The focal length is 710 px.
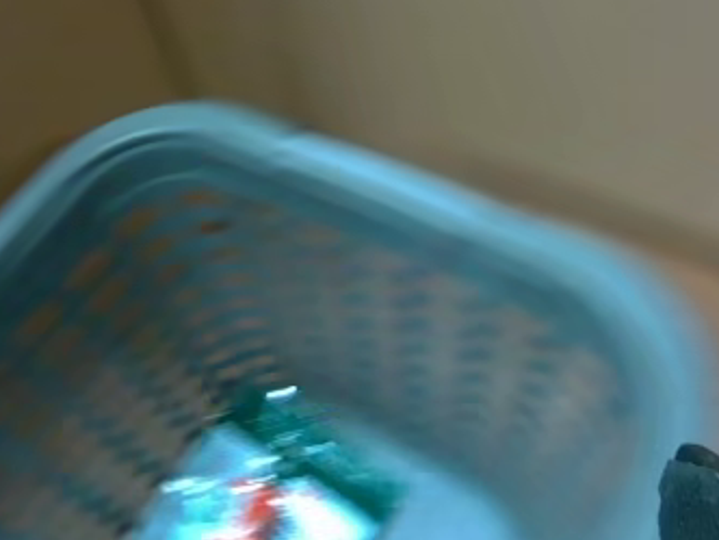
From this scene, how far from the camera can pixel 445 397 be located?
418 millimetres

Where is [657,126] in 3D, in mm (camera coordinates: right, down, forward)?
(207, -100, 489)

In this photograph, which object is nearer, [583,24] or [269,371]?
[583,24]

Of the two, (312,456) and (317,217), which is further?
(312,456)

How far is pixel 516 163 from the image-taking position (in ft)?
1.96

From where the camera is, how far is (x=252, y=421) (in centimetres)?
49.7

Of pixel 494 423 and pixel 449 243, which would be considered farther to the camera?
pixel 494 423

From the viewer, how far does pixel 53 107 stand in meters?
0.53

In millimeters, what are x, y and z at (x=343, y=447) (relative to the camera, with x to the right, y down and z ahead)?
(-11, 121, 485)

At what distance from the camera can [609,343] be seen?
27.2 cm

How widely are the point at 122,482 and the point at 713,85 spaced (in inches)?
17.35

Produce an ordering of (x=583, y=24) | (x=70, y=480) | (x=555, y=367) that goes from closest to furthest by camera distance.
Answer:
(x=555, y=367)
(x=70, y=480)
(x=583, y=24)

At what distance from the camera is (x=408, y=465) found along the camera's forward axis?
1.573ft

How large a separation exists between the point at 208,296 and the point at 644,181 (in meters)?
0.34

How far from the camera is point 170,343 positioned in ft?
1.38

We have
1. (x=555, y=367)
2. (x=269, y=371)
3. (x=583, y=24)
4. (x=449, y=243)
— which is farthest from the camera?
(x=269, y=371)

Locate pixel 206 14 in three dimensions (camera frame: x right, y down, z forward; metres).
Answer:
(-0.140, -0.234, 0.630)

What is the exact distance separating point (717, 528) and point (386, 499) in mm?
407

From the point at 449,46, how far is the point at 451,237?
28.6cm

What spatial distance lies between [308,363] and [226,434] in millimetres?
77

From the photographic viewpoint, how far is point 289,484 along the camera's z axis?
18.50 inches

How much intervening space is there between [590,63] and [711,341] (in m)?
0.23

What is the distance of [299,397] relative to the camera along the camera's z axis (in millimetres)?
506
